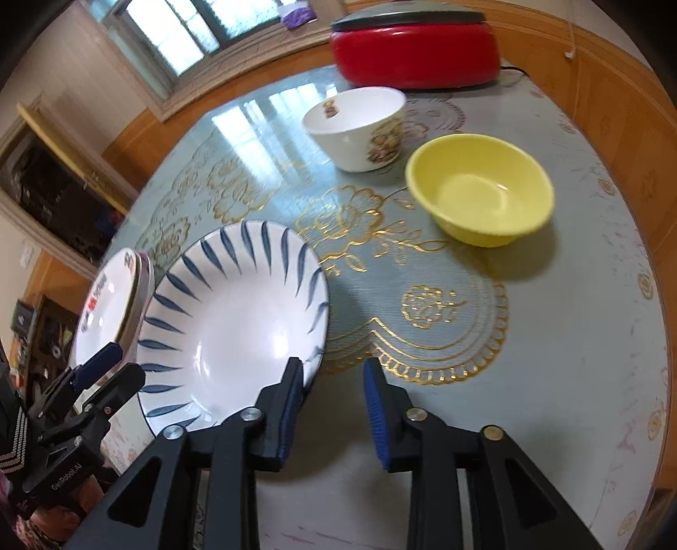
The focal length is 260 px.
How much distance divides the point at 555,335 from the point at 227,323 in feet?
0.849

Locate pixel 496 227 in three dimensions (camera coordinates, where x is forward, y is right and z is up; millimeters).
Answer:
(173, 131, 53)

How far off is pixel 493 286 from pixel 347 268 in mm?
116

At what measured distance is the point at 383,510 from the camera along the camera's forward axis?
0.401ft

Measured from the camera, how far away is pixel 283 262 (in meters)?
0.186

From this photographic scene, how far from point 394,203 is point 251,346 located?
17.4cm

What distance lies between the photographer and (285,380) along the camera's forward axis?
3.92 inches

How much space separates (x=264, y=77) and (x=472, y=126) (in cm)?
132.9

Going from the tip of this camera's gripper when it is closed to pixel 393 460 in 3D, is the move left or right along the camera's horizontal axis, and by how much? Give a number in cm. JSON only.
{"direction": "right", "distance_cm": 1.7}

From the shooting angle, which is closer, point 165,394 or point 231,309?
point 165,394

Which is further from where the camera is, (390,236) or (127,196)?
(127,196)

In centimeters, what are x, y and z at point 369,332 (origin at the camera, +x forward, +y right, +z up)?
(18.0, 2.5, -2.7)

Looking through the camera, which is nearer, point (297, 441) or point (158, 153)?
point (297, 441)

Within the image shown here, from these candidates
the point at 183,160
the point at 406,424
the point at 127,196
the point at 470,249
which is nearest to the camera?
the point at 406,424

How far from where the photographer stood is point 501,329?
148 millimetres

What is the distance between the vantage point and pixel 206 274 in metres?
0.211

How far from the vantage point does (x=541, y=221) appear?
12.1 cm

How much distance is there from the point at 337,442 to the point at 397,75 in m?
0.466

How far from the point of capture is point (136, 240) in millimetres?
397

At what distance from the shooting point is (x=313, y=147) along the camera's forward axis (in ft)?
1.008

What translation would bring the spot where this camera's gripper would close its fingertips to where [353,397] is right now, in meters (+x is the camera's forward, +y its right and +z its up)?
(0.035, 0.012, -0.033)

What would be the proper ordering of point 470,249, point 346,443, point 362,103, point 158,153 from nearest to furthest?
point 346,443
point 470,249
point 362,103
point 158,153

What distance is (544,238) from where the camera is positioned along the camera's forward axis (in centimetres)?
15.9

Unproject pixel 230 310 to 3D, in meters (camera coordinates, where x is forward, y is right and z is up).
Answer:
(0.215, -0.090, -0.014)

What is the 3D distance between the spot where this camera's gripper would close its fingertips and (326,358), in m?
0.054

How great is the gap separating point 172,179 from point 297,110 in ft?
1.040

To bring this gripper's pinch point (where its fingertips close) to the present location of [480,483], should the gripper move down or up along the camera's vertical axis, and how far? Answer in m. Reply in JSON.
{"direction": "down", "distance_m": 0.021}
